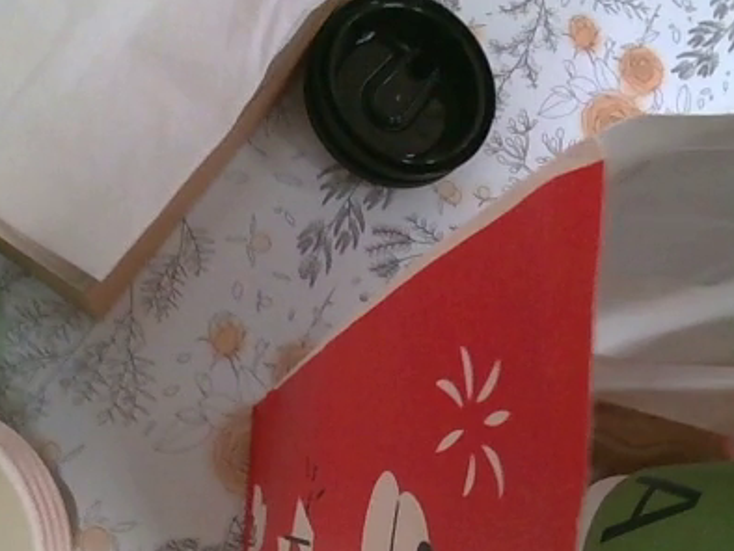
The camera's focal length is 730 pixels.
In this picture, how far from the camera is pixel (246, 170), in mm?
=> roughly 352 mm
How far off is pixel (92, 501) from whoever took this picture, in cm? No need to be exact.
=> roughly 30 cm
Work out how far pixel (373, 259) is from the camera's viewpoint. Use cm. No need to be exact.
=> roughly 36 cm
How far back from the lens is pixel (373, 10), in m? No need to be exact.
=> roughly 0.34 m
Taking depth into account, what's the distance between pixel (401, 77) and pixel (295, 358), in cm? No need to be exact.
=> roughly 15 cm
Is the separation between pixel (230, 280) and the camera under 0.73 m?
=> yes
